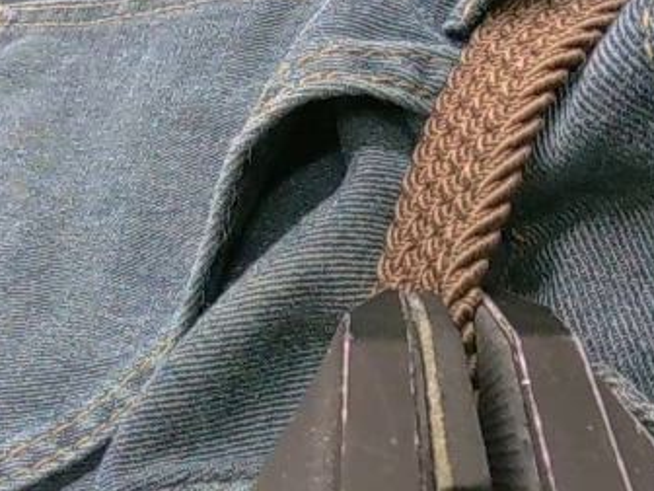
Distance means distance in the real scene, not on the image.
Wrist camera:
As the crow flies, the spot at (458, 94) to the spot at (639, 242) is three centimetres.
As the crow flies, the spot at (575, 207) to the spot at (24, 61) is eighteen centimetres.
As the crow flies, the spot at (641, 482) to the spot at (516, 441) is one centimetre.
